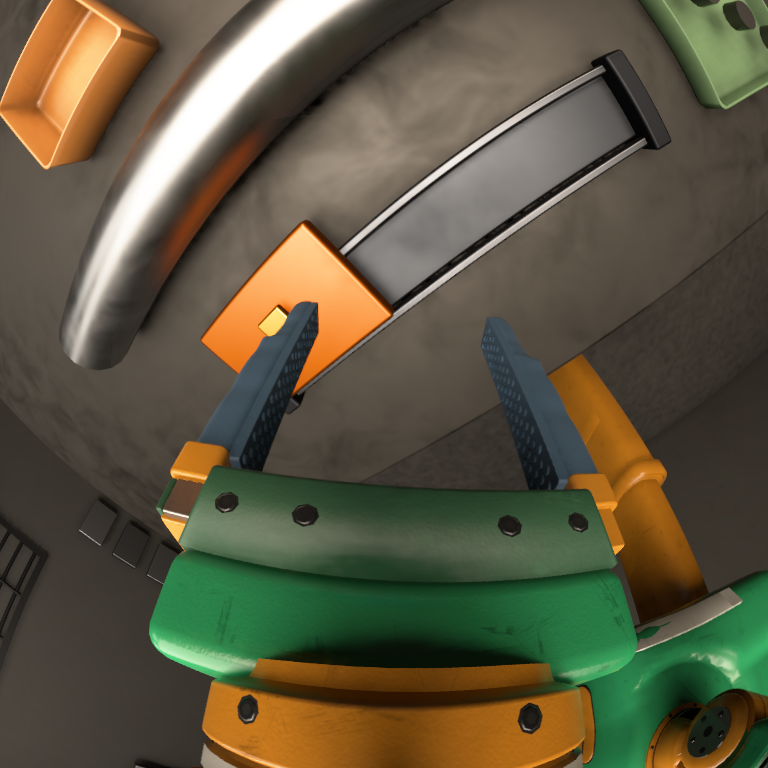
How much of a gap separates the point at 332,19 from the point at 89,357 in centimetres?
30.6

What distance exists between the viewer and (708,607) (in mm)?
185

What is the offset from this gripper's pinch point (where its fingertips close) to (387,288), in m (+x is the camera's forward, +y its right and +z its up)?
(0.094, -0.006, 0.044)

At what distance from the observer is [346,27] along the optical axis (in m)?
0.109

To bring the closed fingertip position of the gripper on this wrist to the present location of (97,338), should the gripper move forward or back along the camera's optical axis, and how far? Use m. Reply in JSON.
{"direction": "forward", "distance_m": 0.050}

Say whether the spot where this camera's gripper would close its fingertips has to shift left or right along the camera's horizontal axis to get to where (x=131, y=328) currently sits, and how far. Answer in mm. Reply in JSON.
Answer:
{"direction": "left", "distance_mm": 221}

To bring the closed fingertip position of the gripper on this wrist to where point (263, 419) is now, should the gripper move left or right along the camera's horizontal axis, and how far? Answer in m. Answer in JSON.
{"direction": "left", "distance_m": 0.043}

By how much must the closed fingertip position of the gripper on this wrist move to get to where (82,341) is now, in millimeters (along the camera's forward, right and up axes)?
(47, -261, 6)

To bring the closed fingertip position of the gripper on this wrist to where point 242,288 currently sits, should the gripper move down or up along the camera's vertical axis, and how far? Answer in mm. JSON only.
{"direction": "up", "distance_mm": 42}

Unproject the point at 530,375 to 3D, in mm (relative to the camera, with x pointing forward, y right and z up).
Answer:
(118, 53, 3)

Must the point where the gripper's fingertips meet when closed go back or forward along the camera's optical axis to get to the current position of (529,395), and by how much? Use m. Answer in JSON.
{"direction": "back", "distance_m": 0.056}

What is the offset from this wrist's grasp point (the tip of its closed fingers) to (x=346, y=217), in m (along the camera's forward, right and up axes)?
(0.070, -0.036, 0.093)

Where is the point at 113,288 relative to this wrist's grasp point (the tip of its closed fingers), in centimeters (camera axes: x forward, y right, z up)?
(2.4, -20.2, 3.9)

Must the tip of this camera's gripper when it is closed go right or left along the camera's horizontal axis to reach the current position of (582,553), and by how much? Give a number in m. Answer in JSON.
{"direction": "right", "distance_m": 0.028}

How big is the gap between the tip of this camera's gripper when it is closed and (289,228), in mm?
142

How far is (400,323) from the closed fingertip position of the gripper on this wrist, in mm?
121

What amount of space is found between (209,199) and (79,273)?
12.4cm

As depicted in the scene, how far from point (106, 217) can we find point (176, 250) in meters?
0.059

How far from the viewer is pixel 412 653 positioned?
0.124ft

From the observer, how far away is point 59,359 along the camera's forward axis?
0.320 m
